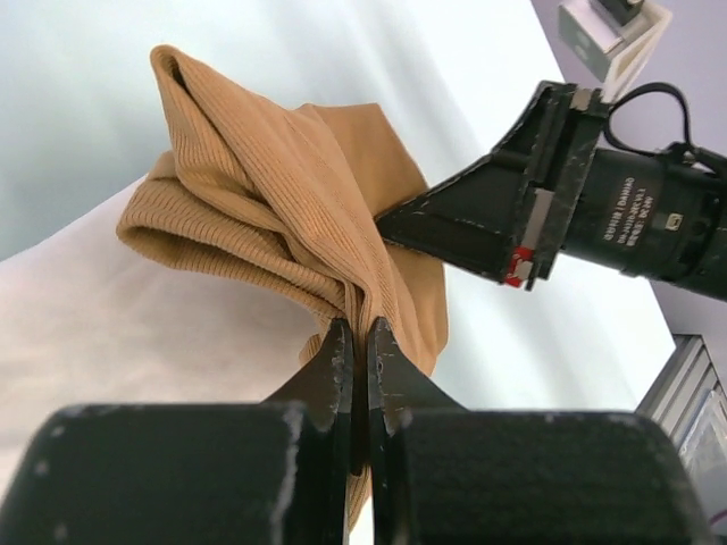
Query: Estimate the depth separation of point (200,22) relative to point (32,201). [millimeters] Roughly is fine.
Result: 59
Query: Tell me how far into the scene point (707,352) sits, measured from the camera. [millimeters] Roughly is fine.
Result: 586
Query: which one closer to camera, point (61,310) or point (119,36)?
Result: point (61,310)
Query: Find the depth of point (264,154). [millimeters] Roughly is fine.
Result: 130
Query: Can you tell how far point (63,51) is from the camera, in millimeters? Roughly is fine.
Result: 245
